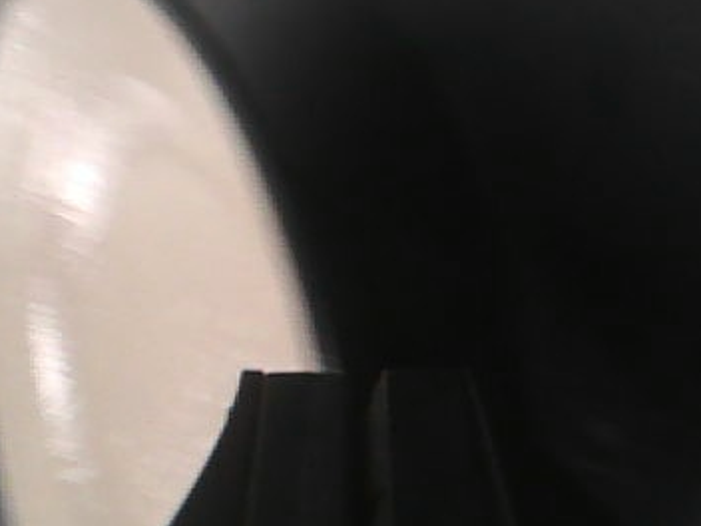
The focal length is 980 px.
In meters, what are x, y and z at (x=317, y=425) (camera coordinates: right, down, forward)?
(-0.003, 0.016, 0.098)

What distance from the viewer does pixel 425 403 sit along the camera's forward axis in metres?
0.099

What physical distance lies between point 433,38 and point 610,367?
0.240ft

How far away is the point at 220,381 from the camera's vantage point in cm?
22.0

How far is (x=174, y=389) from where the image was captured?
0.794 feet

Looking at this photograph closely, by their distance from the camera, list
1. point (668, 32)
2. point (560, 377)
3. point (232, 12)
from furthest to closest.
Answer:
1. point (232, 12)
2. point (560, 377)
3. point (668, 32)

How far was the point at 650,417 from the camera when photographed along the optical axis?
0.552 ft

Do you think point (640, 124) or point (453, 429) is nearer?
point (453, 429)

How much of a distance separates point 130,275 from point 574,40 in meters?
0.132

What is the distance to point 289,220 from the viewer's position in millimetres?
135

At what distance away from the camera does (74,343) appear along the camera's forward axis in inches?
11.02

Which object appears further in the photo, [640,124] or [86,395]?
[86,395]

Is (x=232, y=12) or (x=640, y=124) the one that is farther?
(x=232, y=12)

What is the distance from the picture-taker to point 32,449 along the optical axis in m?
0.300

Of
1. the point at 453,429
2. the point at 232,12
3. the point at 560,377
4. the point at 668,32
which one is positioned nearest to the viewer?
the point at 453,429

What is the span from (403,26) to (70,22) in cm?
8.3

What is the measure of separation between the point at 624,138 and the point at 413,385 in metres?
0.079

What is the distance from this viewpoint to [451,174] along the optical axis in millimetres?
199

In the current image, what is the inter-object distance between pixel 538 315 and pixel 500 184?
26mm

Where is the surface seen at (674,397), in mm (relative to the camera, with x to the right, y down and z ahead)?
(53, 22, 163)

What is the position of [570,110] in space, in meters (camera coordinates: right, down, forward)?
(0.038, -0.027, 0.170)

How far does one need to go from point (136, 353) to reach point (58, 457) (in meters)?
0.053

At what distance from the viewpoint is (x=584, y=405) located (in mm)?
180
